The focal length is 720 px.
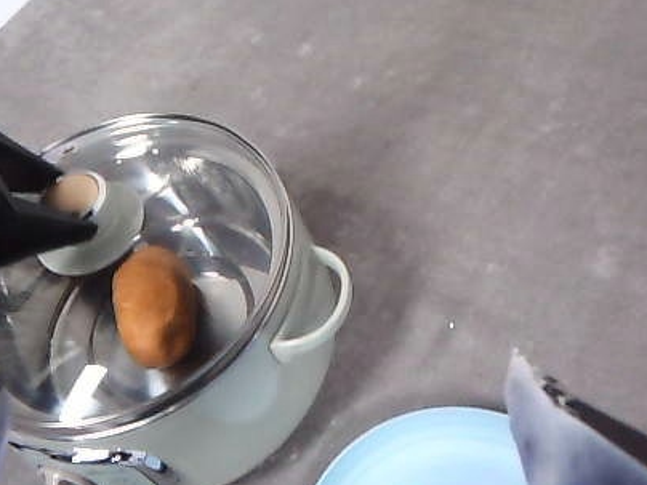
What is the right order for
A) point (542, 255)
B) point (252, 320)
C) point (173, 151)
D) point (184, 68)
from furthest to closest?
point (184, 68) > point (542, 255) > point (173, 151) > point (252, 320)

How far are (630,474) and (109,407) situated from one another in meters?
0.458

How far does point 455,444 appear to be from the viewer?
1.546 ft

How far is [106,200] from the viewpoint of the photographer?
0.475 m

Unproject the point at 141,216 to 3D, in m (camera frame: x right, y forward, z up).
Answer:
(-0.128, 0.500, 0.018)

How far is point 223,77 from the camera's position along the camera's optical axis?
2.457ft

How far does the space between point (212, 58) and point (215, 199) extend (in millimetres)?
308

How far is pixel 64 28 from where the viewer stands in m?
0.866

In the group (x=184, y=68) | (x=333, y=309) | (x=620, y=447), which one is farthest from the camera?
(x=184, y=68)

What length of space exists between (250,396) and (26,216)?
0.552ft

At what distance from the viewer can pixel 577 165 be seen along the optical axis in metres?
0.589

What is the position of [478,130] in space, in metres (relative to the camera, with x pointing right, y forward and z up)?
(0.131, 0.632, 0.096)

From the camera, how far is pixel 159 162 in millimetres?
519

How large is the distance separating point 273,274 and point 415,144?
0.258 meters

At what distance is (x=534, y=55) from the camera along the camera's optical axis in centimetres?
66.6

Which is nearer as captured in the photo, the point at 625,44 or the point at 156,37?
the point at 625,44

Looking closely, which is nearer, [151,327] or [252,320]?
[252,320]

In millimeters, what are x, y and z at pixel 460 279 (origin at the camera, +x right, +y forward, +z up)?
(102, 553, -28)

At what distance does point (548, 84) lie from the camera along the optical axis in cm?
64.4

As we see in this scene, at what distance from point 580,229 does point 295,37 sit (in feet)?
1.190

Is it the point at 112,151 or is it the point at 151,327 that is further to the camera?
the point at 112,151

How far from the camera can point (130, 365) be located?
533 mm

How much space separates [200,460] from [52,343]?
17.0 cm
